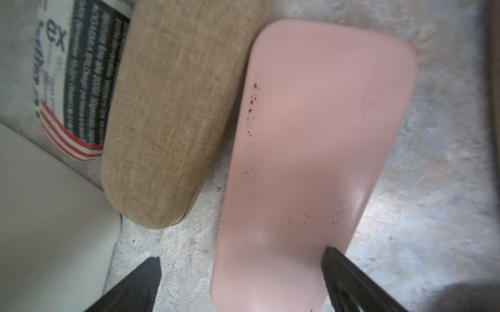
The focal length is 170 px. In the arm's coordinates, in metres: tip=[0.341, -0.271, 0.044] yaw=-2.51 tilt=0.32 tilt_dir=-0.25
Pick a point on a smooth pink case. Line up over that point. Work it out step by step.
Smooth pink case: at (332, 77)
Where the gripper would land: (244, 258)
Offset right in the image ≈ 0.038 m
Offset up in the image ≈ 0.087 m
Image right, in the arm's axes = (cos(yaw), sin(yaw)) = (cos(-2.51), sin(-2.51)) = (-0.807, -0.590)
Image up, in the arm's axes = (-sin(yaw), cos(yaw)) = (0.590, -0.807)
Move = offset right × image right + offset up × image up = 0.038 × (-0.807, -0.590) + 0.087 × (0.590, -0.807) = (0.021, -0.093) m
Target = tip + move = (0.341, -0.271) + (0.021, -0.093) = (0.362, -0.364) m
Distance to move = √(0.021² + (-0.093)²) = 0.095 m
Already lined up (within 0.02 m)? 0.095 ≥ 0.02, so no
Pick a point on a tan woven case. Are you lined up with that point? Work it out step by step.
Tan woven case: at (190, 39)
Where the gripper would land: (244, 258)
Offset right in the image ≈ -0.022 m
Offset up in the image ≈ 0.103 m
Image right, in the arm's axes = (cos(yaw), sin(yaw)) = (cos(-2.51), sin(-2.51)) = (-0.807, -0.590)
Image up, in the arm's axes = (-sin(yaw), cos(yaw)) = (0.590, -0.807)
Move = offset right × image right + offset up × image up = -0.022 × (-0.807, -0.590) + 0.103 × (0.590, -0.807) = (0.079, -0.070) m
Target = tip + move = (0.341, -0.271) + (0.079, -0.070) = (0.420, -0.341) m
Distance to move = √(0.079² + (-0.070)²) = 0.106 m
Lined up (within 0.02 m)? 0.106 ≥ 0.02, so no
